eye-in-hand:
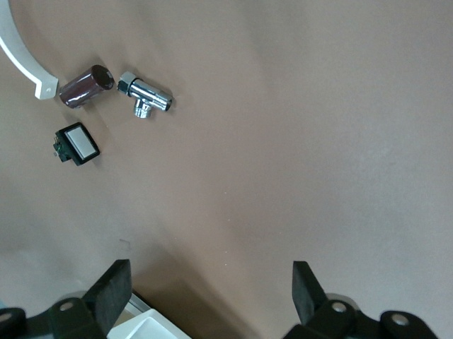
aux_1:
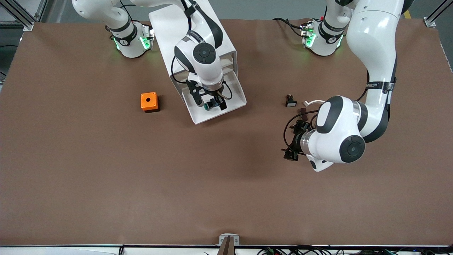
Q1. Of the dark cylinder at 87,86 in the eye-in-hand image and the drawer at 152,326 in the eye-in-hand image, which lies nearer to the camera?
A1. The closer one is the dark cylinder.

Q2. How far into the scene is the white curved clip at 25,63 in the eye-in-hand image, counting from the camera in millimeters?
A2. About 323 mm from the camera.

